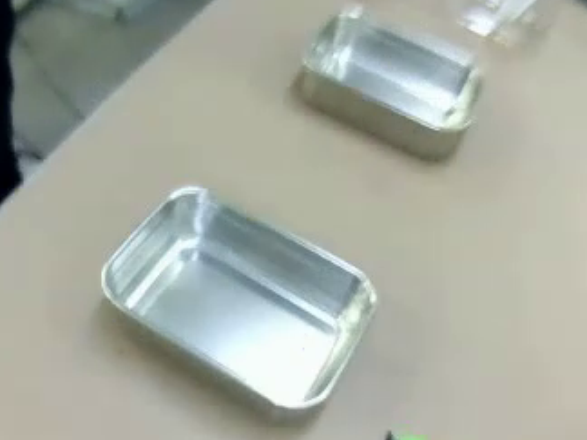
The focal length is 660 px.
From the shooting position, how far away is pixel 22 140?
1.79 m

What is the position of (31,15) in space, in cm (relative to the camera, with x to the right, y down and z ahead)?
(-93.0, -76.7, 219.3)

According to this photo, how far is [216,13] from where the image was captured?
2.545ft

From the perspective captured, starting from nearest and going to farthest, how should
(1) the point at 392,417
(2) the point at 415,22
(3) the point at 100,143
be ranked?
(1) the point at 392,417 → (3) the point at 100,143 → (2) the point at 415,22

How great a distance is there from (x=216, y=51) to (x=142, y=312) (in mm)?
350

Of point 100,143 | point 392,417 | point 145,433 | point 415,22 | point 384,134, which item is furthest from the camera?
point 415,22

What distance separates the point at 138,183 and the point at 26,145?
4.464 ft

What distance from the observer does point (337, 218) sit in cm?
60.4

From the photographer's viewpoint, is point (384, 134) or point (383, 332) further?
point (384, 134)

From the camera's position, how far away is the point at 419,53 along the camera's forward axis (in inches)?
28.29

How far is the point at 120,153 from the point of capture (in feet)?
1.99

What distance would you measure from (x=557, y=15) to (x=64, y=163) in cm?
77.5

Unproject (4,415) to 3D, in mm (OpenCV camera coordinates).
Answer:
(-206, 141, 426)

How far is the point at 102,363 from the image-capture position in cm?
47.0

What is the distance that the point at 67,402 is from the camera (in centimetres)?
44.4

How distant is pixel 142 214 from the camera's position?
0.57 m

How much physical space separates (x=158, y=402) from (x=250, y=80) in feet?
1.25

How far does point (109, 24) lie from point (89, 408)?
200.2 centimetres

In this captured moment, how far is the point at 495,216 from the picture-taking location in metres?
0.64

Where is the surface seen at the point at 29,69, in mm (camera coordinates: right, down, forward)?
(-844, -505, 1990)

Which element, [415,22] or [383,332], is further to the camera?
[415,22]

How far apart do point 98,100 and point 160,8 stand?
1.877ft

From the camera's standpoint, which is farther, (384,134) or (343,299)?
(384,134)
